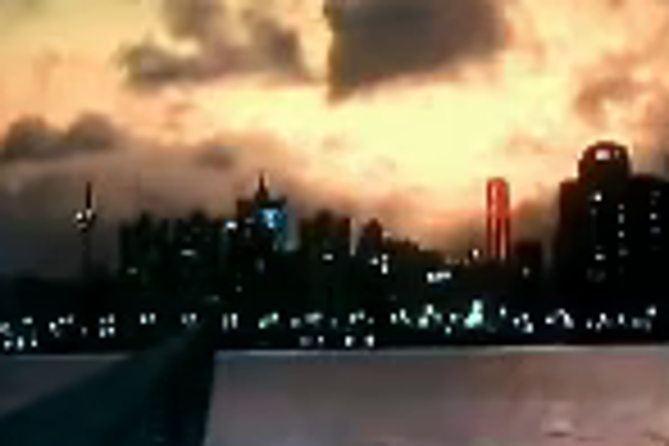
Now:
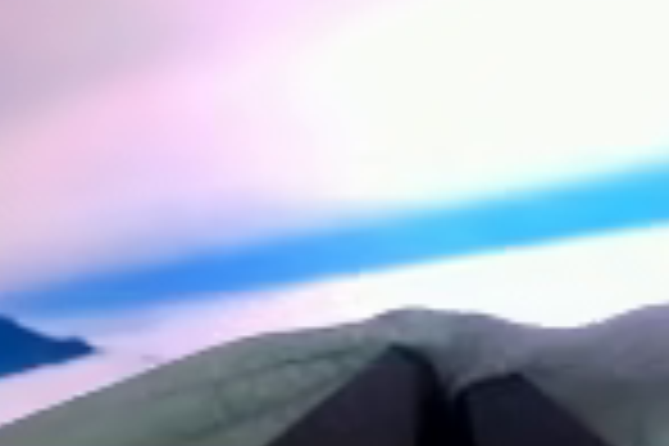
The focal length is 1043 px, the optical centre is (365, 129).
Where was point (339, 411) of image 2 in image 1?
on the gripper
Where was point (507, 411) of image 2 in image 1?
on the gripper
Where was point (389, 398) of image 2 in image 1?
on the gripper
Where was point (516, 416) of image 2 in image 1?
on the gripper
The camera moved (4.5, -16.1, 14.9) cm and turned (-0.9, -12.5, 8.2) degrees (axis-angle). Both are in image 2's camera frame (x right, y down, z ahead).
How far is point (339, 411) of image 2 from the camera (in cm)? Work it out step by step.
Match in image 1: it moves with the camera, so can't triangulate
Depth by eye: about 12.6 cm
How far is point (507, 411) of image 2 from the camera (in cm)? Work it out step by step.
Match in image 1: it moves with the camera, so can't triangulate
Depth by eye: about 12.6 cm
